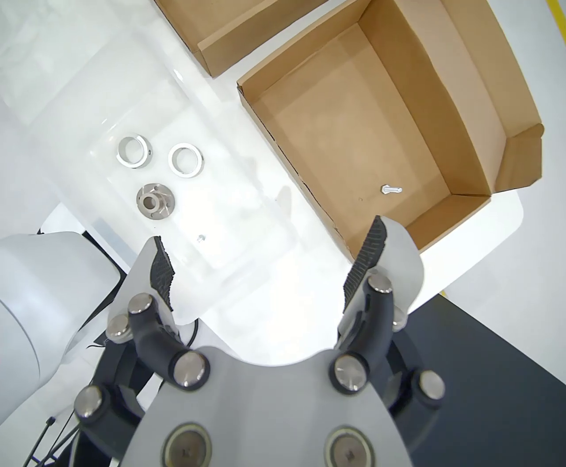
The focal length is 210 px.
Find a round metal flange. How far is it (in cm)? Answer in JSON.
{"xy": [154, 198], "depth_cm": 30.5}
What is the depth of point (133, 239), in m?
0.34
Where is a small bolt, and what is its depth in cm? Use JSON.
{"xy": [386, 189], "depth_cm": 32.7}
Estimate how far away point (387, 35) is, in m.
0.26
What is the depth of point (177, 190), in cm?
32.6
